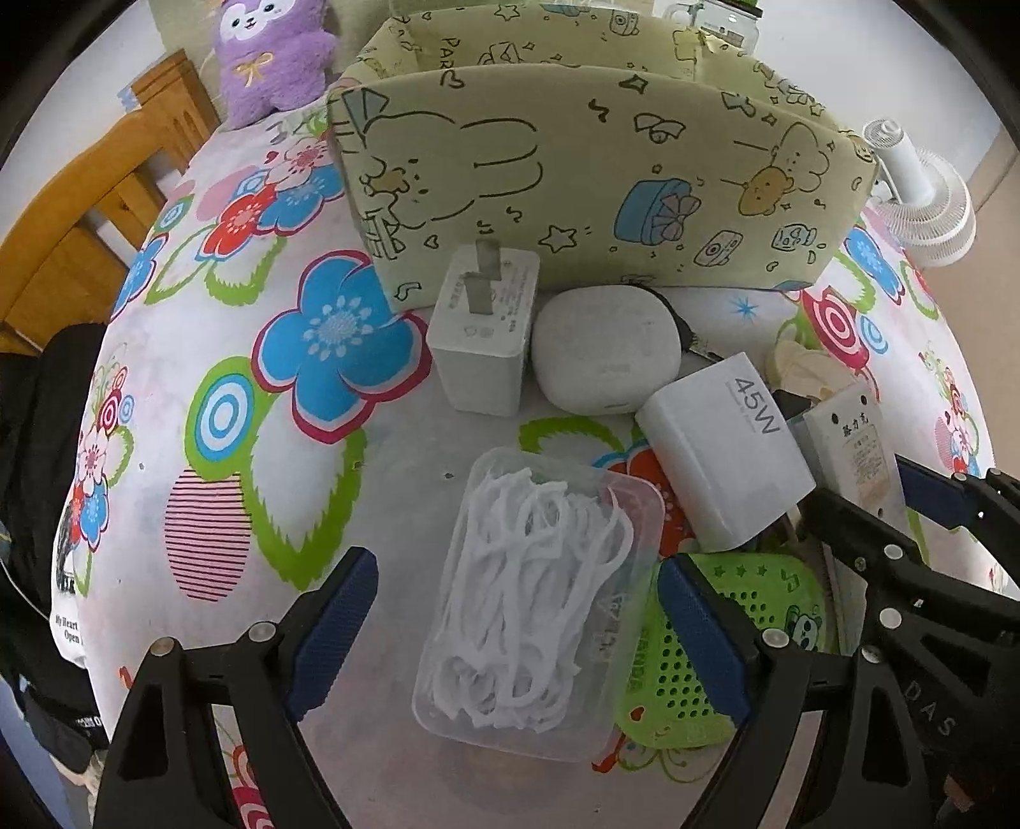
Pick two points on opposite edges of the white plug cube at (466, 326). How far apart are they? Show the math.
Physical span ≈ 2.7 cm
Edges: (429, 321), (528, 336)
Span in the image = √((528 - 429)² + (336 - 321)²) = 100 px
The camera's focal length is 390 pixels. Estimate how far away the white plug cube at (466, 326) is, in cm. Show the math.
Distance from the camera = focal length × physical span / span in the image = 390 × 2.7 / 100 = 10.5 cm
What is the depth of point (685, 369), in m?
0.145
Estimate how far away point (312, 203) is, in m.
0.176
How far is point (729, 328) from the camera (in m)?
0.152
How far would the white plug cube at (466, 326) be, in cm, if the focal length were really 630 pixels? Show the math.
Distance from the camera = focal length × physical span / span in the image = 630 × 2.7 / 100 = 17.0 cm
